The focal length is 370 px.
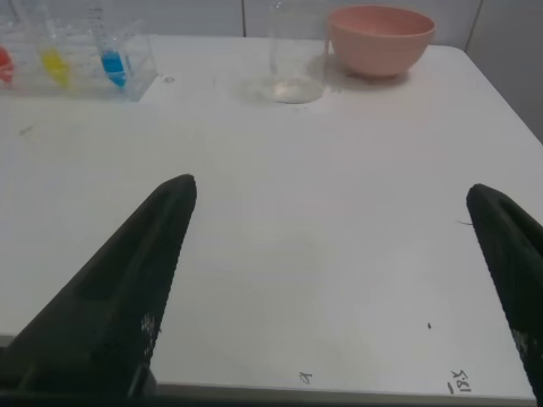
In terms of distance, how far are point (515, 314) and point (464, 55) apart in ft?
2.095

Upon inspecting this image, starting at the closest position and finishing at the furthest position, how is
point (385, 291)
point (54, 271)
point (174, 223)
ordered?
point (174, 223) → point (385, 291) → point (54, 271)

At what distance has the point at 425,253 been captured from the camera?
0.930 ft

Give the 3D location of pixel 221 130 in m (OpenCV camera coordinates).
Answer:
(-0.056, -0.083, 0.427)

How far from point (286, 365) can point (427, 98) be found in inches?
15.91

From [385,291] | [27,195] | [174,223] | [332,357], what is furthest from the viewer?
[27,195]

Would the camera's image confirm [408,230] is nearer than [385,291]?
No

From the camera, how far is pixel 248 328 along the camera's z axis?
0.242 m

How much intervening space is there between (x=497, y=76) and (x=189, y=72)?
0.561 m

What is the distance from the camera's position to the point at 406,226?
30.7 cm

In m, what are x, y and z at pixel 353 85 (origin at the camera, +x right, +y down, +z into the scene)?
(0.117, -0.167, 0.512)

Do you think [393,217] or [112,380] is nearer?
[112,380]

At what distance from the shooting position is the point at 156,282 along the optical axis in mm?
93

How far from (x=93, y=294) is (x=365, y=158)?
0.339m

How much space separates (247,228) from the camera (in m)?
0.310

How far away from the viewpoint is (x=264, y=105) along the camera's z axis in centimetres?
47.0

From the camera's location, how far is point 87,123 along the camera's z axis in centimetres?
44.5

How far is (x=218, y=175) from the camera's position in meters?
0.365

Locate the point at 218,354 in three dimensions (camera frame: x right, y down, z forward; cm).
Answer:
(-3.2, 9.4, 23.0)

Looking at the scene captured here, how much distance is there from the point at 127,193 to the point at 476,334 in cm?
30.7

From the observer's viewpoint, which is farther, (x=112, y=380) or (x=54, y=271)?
(x=54, y=271)

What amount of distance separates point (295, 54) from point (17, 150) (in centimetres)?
32.2

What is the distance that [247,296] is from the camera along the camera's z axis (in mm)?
261
